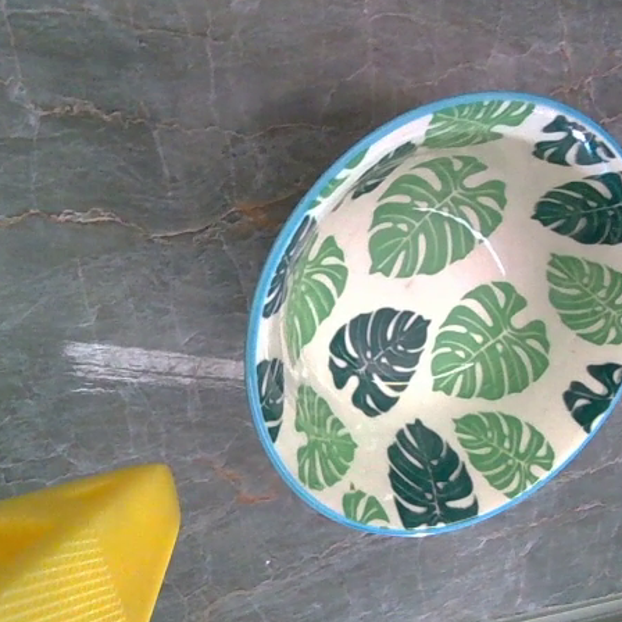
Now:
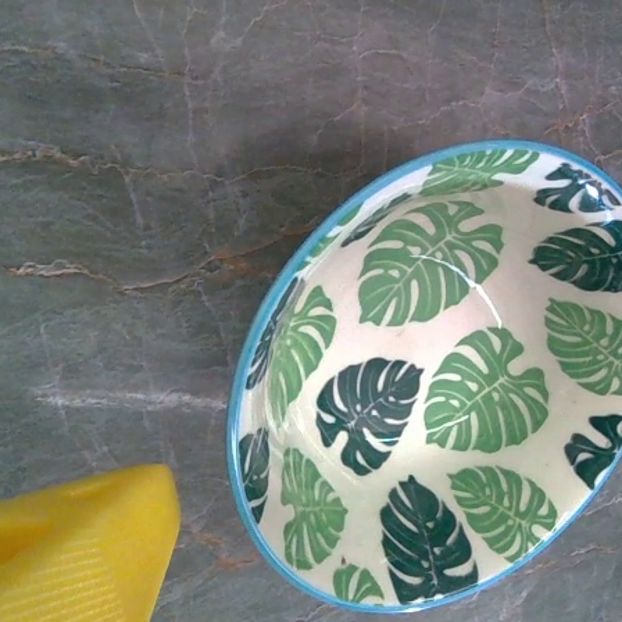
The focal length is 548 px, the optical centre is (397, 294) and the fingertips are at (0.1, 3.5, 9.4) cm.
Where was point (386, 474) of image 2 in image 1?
[394, 416]
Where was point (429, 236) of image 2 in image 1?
[436, 192]
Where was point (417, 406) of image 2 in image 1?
[424, 355]
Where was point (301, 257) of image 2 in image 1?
[312, 197]
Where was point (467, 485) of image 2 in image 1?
[470, 428]
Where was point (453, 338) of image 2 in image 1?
[459, 290]
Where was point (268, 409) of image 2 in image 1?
[283, 343]
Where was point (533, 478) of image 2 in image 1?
[533, 423]
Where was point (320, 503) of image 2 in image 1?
[331, 435]
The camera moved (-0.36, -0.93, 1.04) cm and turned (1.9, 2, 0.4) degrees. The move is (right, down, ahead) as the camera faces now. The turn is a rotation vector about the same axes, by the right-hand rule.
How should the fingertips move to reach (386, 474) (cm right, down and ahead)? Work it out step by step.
Match in image 1: (394, 416)
Lens distortion: small
With the camera's turn undone = (394, 416) rotated by (-1.9, -2, -0.4) degrees = (376, 435)
Disparity in y = 435 - 474 = -39 px
Pixels from centre = 435 - 294 = 141 px
Depth = (focal length × move down - pixels from centre × move ahead) / disparity = (548 × (-0.93) - 141 × 1.04) / (-39) = (-509.64 - 146.64) / (-39) = -656.28 / (-39) = 16.8 cm
Right of the camera = (x - centre x) × depth / focal length = (386 - 397) × 16.8 / 548 = -0.3 cm
Down from the camera = (y - centre y) × depth / focal length = (474 - 294) × 16.8 / 548 = 5.5 cm
From the fingertips = (right, down, depth) - fingertips = (-0.3, 5.5, 16.8) - (0.1, 3.5, 9.4) = (-0.4, 2.0, 7.4) cm
If I closed now, would that point be between the fingertips? no
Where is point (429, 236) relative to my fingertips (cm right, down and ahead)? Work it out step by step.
Match in image 1: (436, 192)
Lens distortion: small
With the camera's turn undone = (436, 192) rotated by (-1.9, -2, -0.4) degrees = (416, 211)
Disparity in y = 211 - 236 = -25 px
Pixels from centre = 211 - 294 = -83 px
Depth = (focal length × move down - pixels from centre × move ahead) / disparity = (548 × (-0.93) - (-83) × 1.04) / (-25) = (-509.64 - (-86.32)) / (-25) = -423.32 / (-25) = 16.9 cm
Right of the camera = (x - centre x) × depth / focal length = (429 - 397) × 16.9 / 548 = 1.0 cm
Down from the camera = (y - centre y) × depth / focal length = (236 - 294) × 16.9 / 548 = -1.8 cm
From the fingertips = (right, down, depth) - fingertips = (1.0, -1.8, 16.9) - (0.1, 3.5, 9.4) = (0.9, -5.3, 7.5) cm
If I closed now, would that point be between the fingertips? no
